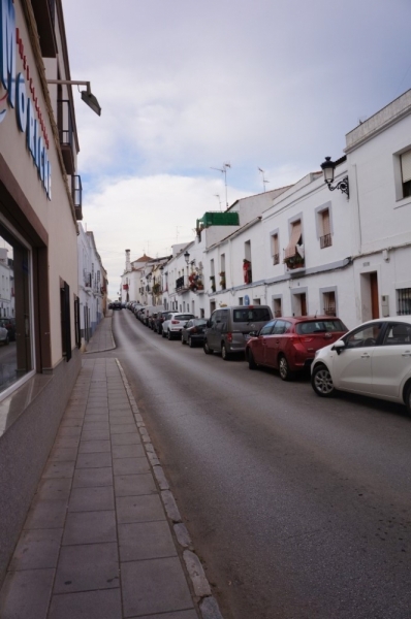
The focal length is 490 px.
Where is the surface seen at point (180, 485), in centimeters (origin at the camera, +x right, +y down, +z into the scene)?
(-26, 179, 497)

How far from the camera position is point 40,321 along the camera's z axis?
6.41 meters

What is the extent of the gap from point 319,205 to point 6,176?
14016mm

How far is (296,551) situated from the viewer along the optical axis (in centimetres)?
347

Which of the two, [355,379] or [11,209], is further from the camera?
[355,379]

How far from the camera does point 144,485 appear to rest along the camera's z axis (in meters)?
4.86

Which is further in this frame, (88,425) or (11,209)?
(88,425)

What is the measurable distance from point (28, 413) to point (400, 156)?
37.4 ft

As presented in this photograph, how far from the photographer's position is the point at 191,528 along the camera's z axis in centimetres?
398

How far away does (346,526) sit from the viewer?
382cm

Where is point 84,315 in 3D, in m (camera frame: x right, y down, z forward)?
(-6.71, 0.31, 27.06)

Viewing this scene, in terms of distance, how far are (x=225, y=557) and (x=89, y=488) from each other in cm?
187

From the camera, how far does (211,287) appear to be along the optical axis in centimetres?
3262

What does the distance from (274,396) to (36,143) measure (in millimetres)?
6288

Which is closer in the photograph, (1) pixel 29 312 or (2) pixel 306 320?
(1) pixel 29 312

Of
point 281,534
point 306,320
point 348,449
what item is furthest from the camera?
point 306,320

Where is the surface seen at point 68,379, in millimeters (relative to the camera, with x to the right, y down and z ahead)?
(-2660, 1355, 9508)

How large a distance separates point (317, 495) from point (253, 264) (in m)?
19.9

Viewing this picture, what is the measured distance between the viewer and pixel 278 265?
20.5m

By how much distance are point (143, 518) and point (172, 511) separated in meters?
0.28

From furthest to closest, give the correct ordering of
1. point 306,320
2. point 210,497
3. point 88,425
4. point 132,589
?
point 306,320
point 88,425
point 210,497
point 132,589

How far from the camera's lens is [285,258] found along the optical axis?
1870 centimetres

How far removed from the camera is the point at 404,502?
4195 mm
